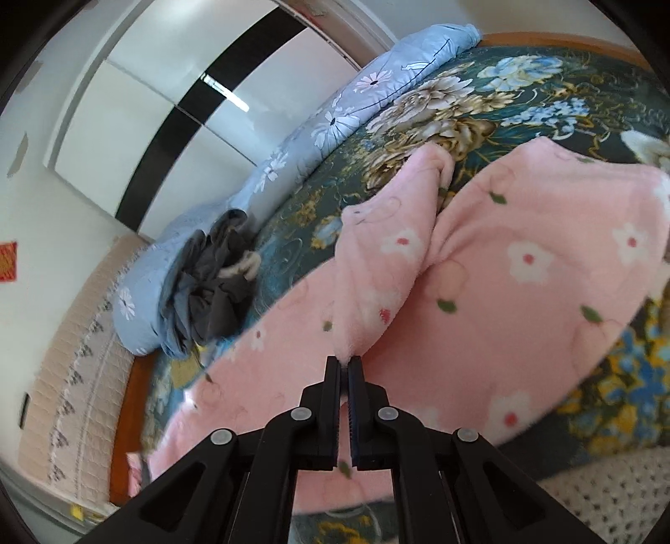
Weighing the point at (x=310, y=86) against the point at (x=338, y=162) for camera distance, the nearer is the point at (x=338, y=162).
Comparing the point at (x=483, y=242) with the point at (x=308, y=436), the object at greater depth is the point at (x=483, y=242).
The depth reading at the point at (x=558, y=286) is 0.12 m.
